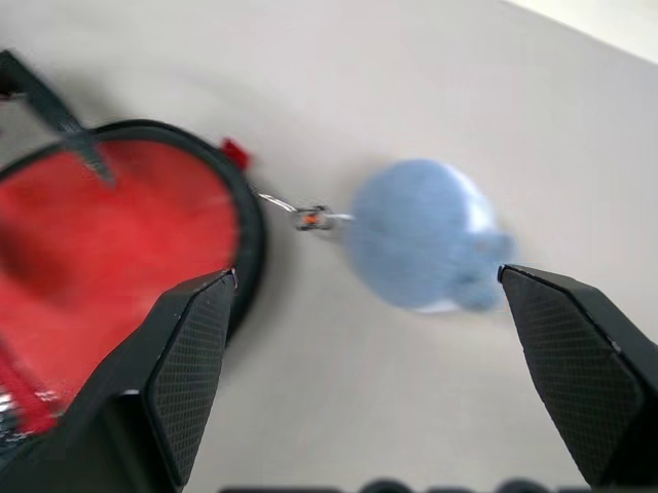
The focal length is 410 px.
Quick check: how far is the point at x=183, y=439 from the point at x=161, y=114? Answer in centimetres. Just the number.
28.7

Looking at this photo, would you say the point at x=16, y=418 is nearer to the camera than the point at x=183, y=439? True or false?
false

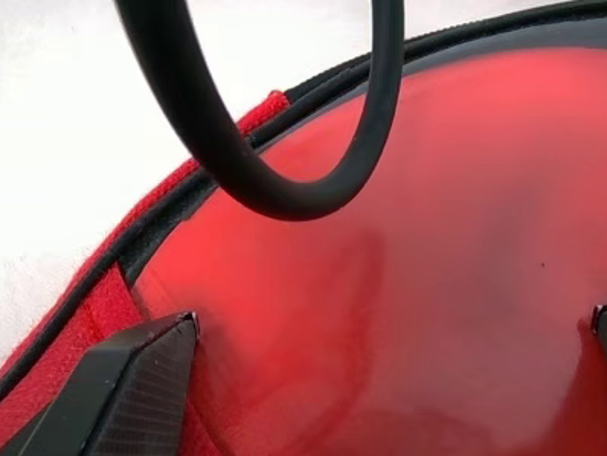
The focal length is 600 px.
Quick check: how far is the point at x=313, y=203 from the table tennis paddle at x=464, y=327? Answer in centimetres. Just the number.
4.0

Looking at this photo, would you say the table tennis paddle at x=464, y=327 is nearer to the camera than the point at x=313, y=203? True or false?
false

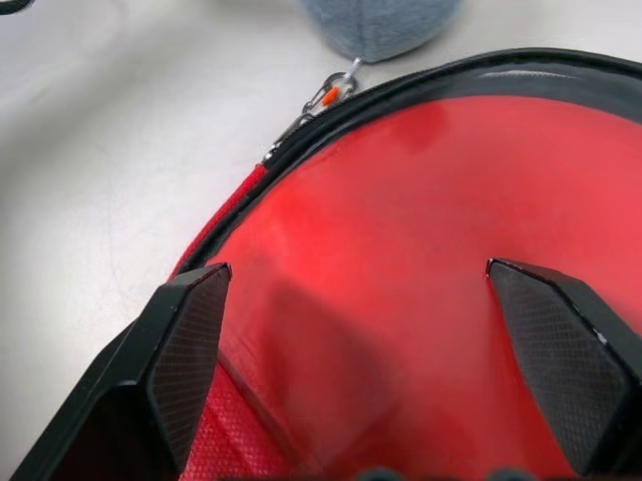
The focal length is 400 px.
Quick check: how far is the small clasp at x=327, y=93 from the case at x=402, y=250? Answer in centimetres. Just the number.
9.0

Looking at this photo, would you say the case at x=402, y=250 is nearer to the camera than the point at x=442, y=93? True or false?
true

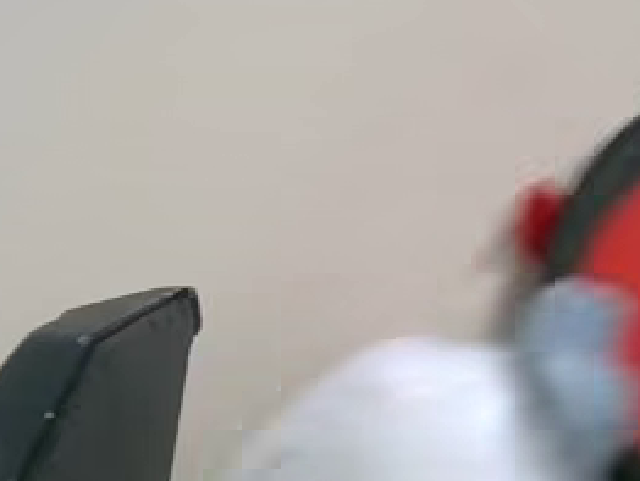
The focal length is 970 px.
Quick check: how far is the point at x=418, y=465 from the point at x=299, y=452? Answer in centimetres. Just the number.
2.2

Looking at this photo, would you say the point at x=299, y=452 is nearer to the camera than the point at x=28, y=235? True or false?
true

